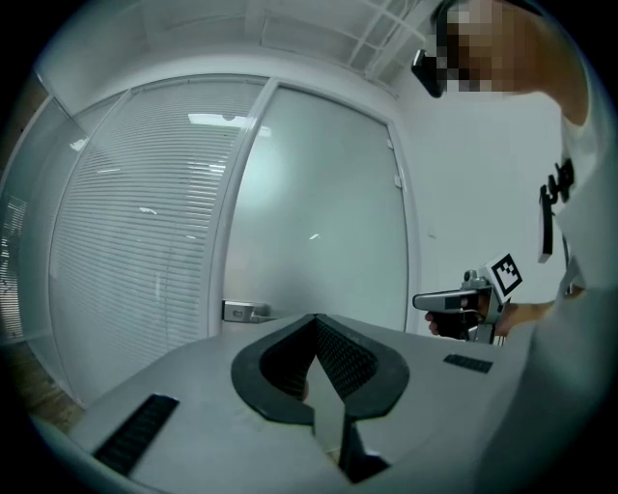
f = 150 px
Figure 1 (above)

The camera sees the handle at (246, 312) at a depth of 18.6 in.
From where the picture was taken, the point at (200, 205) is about 17.4 in away.
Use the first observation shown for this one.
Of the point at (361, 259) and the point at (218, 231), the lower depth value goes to the point at (218, 231).
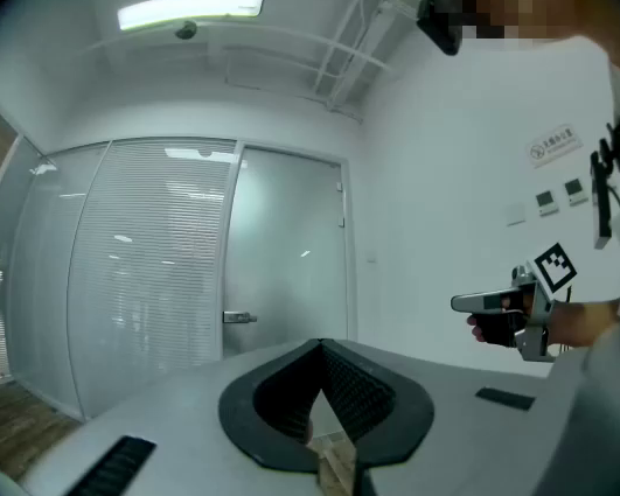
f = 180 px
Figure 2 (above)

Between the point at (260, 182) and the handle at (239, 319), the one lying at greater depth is the point at (260, 182).
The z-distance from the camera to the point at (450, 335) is 27.3 in.
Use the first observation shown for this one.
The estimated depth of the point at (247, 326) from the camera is 18.3 in.
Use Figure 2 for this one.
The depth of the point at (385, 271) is 47.4 in.
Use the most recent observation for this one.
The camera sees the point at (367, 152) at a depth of 60.6 in.
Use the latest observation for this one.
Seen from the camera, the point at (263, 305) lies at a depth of 42.7 in.
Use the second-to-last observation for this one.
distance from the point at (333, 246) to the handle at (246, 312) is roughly 16.5 in
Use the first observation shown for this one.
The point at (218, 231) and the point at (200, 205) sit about 4.9 in from each other.
